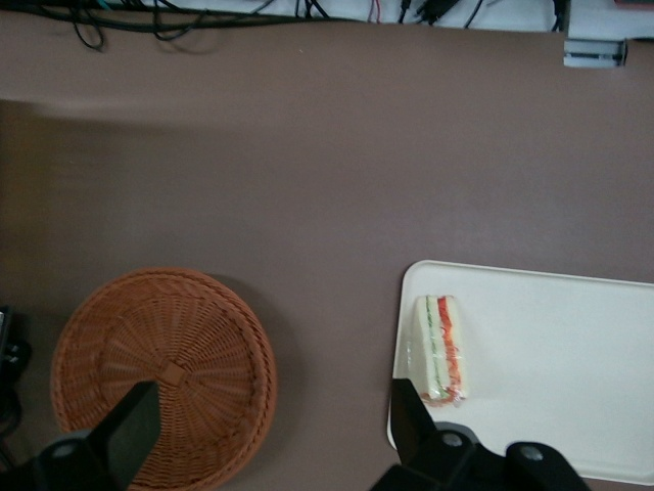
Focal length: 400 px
The estimated distance from point <167, 476> to the tray at <553, 368> is 53.1 cm.
The estimated depth of the tray at <553, 368> from the camera is 53.3 cm.
Straight-line distance, point <489, 420> to point <97, 157>: 66.4 cm.
The range from the camera to point <167, 476> is 51.2 cm.
Point <97, 157> has a depth from the camera of 57.0 cm.
The estimated depth of point <442, 359> from the camera is 50.2 cm.
